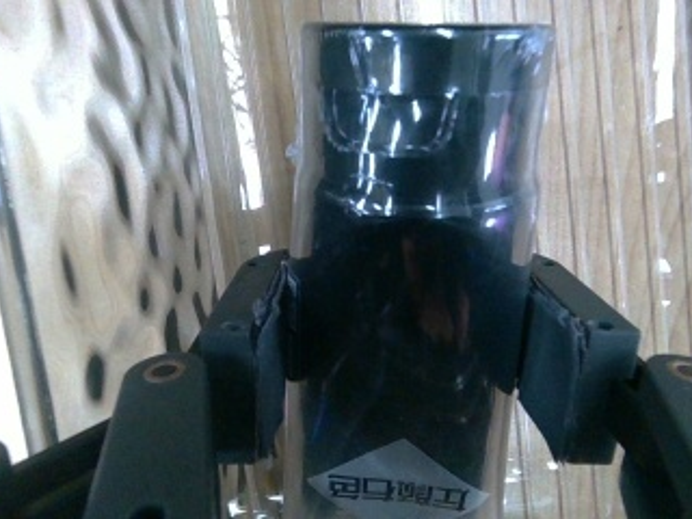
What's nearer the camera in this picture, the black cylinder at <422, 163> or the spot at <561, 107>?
black cylinder at <422, 163>
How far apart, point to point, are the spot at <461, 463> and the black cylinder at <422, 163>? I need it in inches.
2.0
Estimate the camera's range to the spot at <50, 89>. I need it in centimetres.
12.8
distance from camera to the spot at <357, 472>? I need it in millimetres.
82
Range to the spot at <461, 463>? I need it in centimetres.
8.0
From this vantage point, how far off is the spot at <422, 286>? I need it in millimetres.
75
